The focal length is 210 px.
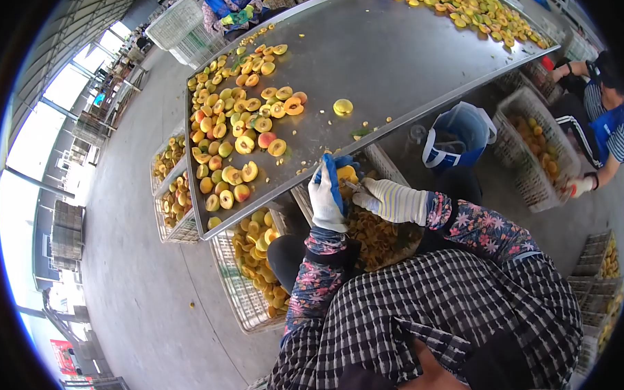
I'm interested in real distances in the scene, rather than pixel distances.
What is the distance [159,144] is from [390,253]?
8.219 ft

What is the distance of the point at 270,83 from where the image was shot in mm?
844

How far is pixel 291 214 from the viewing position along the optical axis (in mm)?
908

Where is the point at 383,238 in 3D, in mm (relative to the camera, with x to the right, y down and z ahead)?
(284, 174, 801)

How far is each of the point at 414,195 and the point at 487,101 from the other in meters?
1.081

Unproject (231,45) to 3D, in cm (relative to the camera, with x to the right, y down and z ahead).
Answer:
(-54.6, -99.2, 108.1)

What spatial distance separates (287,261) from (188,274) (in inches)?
48.21

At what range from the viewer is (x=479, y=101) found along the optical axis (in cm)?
78.0

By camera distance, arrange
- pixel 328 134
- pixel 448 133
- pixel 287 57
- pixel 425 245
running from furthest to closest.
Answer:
pixel 287 57
pixel 448 133
pixel 328 134
pixel 425 245

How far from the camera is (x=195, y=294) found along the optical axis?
3.929 ft

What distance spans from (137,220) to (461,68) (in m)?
2.925

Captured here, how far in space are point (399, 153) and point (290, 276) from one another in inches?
31.77

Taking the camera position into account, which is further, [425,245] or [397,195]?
[425,245]

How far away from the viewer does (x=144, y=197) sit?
72.00 inches

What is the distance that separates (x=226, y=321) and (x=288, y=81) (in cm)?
135.6

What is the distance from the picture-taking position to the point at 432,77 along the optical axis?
0.599 meters

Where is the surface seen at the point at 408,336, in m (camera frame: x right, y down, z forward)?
(0.110, 0.164, 0.187)

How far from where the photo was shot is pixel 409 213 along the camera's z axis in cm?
33.2

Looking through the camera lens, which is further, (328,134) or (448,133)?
(448,133)

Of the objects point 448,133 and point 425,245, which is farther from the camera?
point 448,133

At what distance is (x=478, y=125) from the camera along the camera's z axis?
0.638 m

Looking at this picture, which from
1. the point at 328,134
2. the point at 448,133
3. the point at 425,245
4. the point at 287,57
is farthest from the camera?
the point at 287,57

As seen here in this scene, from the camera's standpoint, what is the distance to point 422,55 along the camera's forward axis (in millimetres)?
632
